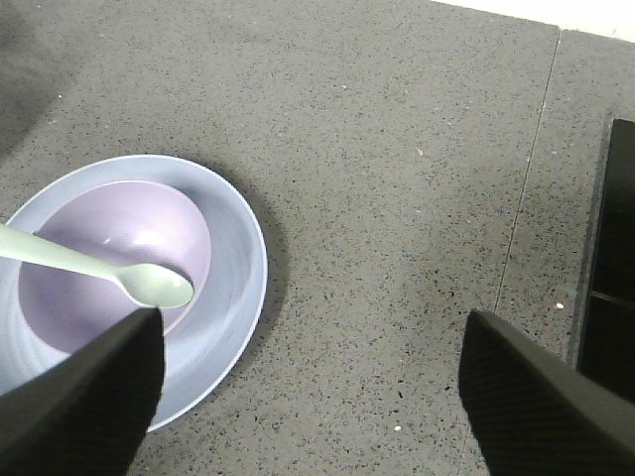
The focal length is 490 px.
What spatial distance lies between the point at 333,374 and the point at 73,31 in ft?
1.561

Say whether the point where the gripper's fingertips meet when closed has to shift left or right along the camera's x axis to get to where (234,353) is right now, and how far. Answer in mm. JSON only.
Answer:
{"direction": "left", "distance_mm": 59}

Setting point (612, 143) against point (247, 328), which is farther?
point (612, 143)

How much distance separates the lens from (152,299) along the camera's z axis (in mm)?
375

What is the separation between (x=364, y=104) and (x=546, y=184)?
0.179 meters

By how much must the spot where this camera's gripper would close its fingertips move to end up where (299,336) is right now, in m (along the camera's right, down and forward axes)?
(-0.016, 0.056, 0.255)

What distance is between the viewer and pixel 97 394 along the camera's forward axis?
3.38 inches

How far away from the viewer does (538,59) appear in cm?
49.2

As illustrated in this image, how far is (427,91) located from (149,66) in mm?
289

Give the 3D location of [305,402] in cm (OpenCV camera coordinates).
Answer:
(-1.0, 12.7, 35.3)

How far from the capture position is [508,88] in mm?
477

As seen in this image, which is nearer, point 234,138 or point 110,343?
point 110,343

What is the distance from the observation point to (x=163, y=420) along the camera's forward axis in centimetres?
32.8

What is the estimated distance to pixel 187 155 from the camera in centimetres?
46.2

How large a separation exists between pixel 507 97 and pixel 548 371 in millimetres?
433

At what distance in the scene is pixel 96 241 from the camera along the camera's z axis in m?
0.397

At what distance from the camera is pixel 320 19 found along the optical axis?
0.538m

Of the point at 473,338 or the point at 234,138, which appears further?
the point at 234,138

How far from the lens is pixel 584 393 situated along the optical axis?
0.273 ft

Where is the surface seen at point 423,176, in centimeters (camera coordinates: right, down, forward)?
(9.2, -4.3, 43.6)

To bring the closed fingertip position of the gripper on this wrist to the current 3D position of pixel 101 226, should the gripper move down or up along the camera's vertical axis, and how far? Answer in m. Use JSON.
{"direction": "up", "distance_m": 0.028}

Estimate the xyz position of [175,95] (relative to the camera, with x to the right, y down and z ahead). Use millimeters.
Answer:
(-146, -131, 499)

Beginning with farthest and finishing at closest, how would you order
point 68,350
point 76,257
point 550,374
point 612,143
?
1. point 612,143
2. point 76,257
3. point 68,350
4. point 550,374

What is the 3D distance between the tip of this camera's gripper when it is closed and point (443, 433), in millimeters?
260

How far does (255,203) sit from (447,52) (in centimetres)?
25.5

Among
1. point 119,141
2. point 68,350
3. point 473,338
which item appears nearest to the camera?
point 473,338

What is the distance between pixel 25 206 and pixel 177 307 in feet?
0.522
